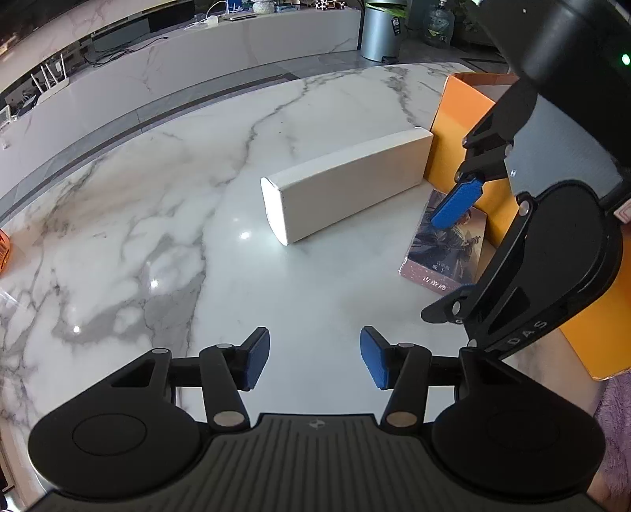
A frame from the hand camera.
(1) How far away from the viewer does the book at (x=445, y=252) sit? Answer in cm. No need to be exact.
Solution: 20 cm.
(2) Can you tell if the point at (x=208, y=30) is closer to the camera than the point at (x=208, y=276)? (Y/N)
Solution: N
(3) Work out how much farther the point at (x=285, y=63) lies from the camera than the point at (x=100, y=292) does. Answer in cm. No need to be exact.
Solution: Looks like 114 cm.
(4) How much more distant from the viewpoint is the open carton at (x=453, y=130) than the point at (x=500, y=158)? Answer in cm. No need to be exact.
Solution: by 8 cm
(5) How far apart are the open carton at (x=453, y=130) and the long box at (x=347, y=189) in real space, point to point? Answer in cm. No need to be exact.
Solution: I'd say 11 cm.
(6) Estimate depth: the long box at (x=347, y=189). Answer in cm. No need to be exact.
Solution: Its depth is about 22 cm.
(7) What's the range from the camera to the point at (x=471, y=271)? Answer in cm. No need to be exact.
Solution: 20 cm.
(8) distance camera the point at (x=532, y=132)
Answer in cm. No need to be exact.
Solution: It's 10 cm away.
